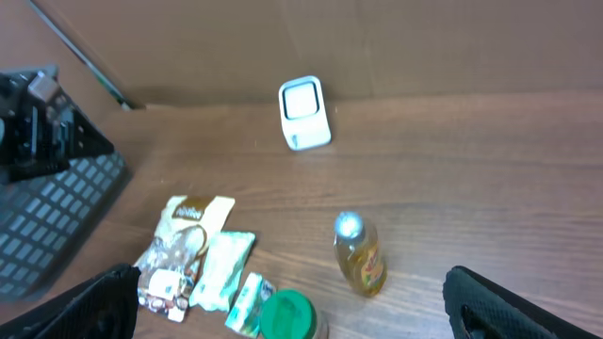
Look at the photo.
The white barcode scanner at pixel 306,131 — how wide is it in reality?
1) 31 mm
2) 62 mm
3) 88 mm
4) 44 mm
3
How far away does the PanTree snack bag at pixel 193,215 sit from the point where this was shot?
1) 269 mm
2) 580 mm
2
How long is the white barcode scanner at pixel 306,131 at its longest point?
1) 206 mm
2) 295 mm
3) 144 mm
3
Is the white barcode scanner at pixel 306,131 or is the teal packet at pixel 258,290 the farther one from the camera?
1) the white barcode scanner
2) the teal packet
1
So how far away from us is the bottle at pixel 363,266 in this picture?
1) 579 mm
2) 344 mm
2
